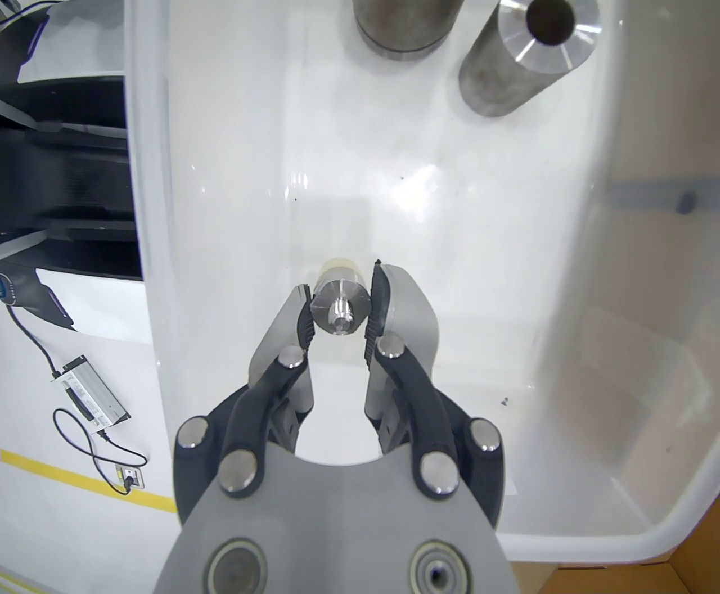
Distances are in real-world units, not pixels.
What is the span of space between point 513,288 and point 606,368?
0.059 m

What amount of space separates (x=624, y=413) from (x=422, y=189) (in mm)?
146

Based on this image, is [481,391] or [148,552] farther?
[148,552]

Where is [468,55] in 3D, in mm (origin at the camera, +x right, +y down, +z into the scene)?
(54, -106, 119)

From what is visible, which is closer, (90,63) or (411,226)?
(411,226)

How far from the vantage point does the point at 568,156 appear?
13.6 centimetres

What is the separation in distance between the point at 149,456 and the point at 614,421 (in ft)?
4.699

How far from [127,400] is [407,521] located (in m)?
1.253

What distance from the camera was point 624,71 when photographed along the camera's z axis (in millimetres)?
117

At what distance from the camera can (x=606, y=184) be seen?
13.0 cm

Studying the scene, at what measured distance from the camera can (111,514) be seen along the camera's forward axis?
3.862ft

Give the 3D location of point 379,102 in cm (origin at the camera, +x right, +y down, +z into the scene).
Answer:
(1.4, -9.5, 13.8)

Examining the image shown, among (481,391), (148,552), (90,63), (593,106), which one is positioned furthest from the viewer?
(148,552)

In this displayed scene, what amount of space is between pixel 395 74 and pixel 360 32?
0.083 ft

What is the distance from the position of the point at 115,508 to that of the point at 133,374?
36.27 inches

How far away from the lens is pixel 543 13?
0.276 feet

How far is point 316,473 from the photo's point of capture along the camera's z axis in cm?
5.7

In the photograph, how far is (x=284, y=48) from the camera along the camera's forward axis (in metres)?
0.134

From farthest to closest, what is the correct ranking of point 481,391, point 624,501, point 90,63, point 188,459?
point 90,63
point 481,391
point 624,501
point 188,459

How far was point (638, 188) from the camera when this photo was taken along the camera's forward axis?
0.113 meters

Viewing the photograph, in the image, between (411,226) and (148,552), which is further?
(148,552)

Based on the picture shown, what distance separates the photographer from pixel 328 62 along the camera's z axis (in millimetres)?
135

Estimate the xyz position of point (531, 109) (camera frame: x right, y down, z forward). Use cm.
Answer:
(9.2, -9.0, 13.2)
